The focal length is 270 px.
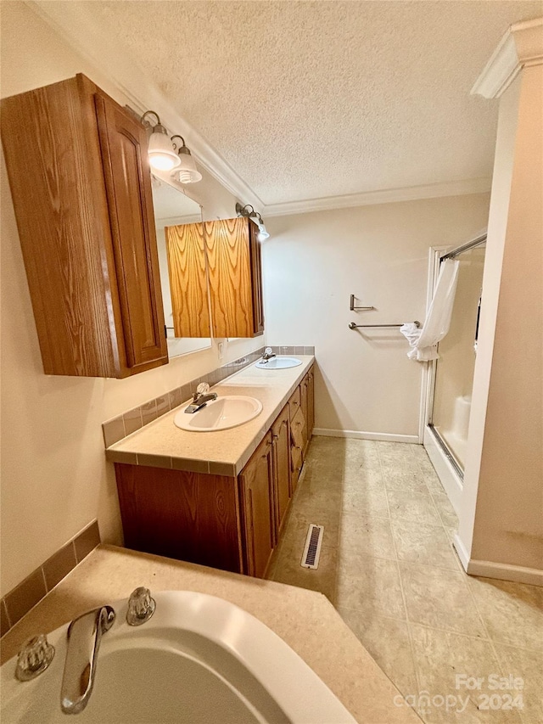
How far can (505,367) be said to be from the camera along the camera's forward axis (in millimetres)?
1238

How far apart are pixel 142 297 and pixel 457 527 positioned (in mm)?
2195

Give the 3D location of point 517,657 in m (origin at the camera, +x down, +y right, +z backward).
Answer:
(1.20, 1.00, -1.10)

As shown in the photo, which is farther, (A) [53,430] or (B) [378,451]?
(B) [378,451]

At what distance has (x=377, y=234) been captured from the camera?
2529 millimetres

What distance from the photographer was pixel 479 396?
4.48 ft

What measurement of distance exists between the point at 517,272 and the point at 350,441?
2.11 m

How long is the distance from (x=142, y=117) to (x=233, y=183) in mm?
1039

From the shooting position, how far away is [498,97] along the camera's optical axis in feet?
4.18

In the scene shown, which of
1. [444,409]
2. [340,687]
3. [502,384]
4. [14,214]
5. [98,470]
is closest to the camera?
[340,687]

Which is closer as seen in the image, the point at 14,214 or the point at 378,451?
the point at 14,214

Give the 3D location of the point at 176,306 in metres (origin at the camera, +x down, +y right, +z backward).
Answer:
(-0.33, -0.56, -1.60)

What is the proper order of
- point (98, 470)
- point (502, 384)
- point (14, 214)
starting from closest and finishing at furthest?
1. point (14, 214)
2. point (98, 470)
3. point (502, 384)

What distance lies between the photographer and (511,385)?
49.1 inches

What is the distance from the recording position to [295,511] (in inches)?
76.4

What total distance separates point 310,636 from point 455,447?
6.97ft

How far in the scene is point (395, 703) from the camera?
58 centimetres

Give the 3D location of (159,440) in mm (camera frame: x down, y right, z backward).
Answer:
(330, -471, -1146)

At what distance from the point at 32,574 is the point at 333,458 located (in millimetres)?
2213

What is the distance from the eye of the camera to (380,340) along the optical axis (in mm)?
2680

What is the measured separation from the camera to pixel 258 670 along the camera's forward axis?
62 cm

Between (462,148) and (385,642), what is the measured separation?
2777mm
